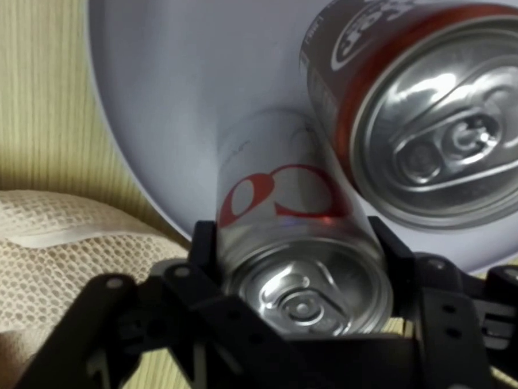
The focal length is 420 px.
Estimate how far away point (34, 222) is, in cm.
21.0
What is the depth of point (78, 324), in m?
0.097
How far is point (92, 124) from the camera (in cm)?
21.9
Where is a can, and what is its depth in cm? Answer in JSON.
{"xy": [301, 258], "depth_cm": 12.8}
